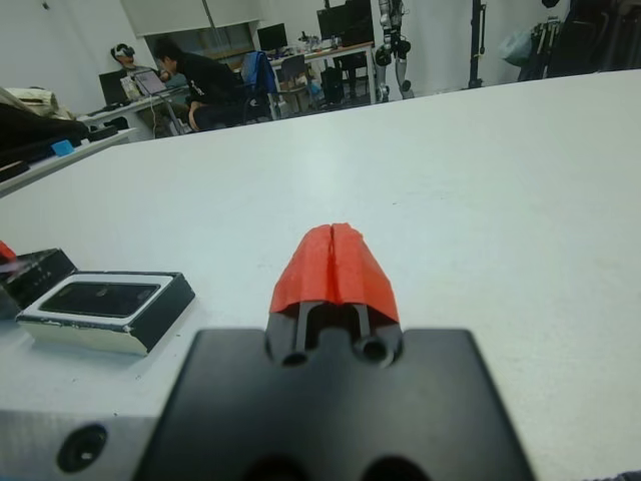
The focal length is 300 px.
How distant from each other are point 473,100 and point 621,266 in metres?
0.42

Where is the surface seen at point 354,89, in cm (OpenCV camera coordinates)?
(23.4, -166.5, 292.9)

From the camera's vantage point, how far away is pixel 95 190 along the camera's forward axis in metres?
0.48

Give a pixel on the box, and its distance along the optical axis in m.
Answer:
(85, 329), 0.171 m

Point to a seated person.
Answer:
[205,75]

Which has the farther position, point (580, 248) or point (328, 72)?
point (328, 72)

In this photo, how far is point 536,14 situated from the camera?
2070 mm

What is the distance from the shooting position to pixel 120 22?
8.512ft

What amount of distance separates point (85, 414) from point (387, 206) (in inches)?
9.49

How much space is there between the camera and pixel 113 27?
2.54 meters

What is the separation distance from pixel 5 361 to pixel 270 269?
7.11 inches

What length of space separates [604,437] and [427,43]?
3247 mm

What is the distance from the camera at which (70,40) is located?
2230 millimetres

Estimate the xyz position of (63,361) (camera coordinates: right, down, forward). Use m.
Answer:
(-0.162, 0.062, 0.179)

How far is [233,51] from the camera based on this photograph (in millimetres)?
3478

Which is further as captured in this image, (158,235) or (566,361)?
(158,235)

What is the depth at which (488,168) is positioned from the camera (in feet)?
0.93

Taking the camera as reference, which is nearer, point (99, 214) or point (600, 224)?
point (600, 224)

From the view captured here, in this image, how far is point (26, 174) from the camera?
2.259 feet
